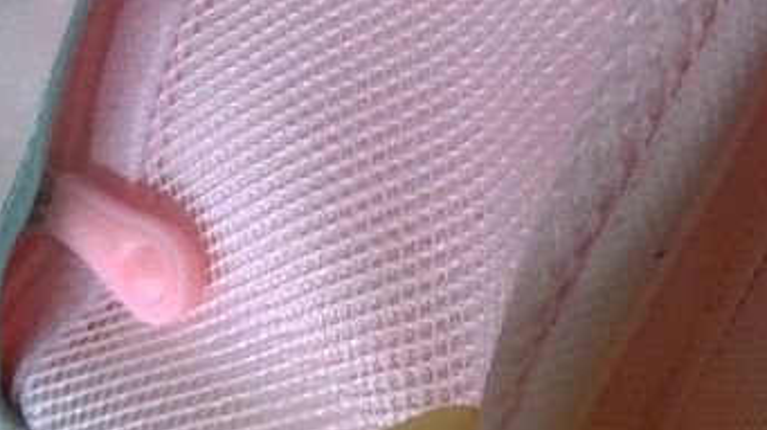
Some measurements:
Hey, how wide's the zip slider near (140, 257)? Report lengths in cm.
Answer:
~1.2 cm.
